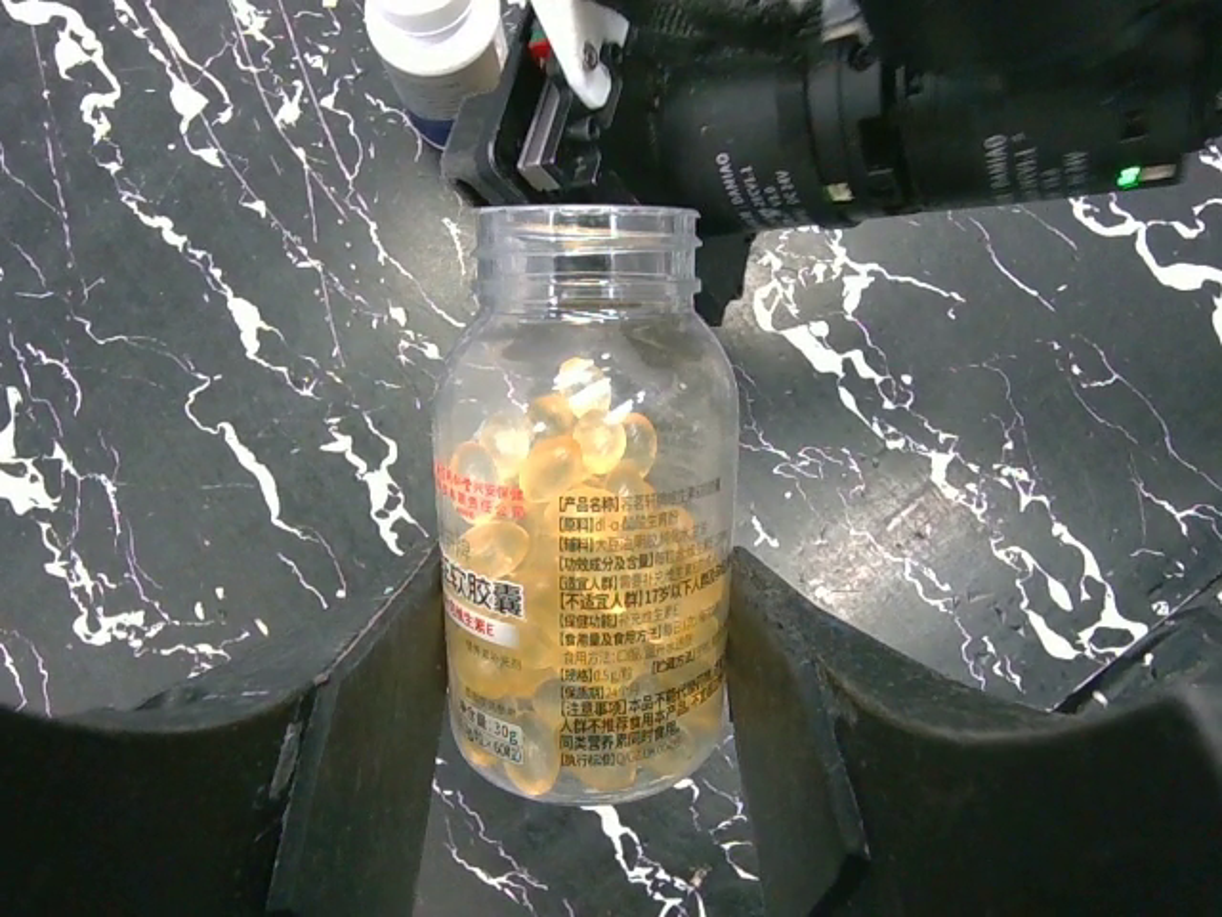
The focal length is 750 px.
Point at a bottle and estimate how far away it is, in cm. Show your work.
Position in the image: (587, 402)
Opposite edges: (586, 207), (586, 803)
Apparent span = 803 − 207 = 596 px
True span ≈ 9.0 cm
Distance from the camera = focal length × true span ÷ apparent span = 750 × 9.0 ÷ 596 = 11.3 cm
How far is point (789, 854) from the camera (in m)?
0.093
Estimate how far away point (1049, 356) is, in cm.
32.0
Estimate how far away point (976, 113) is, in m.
0.139
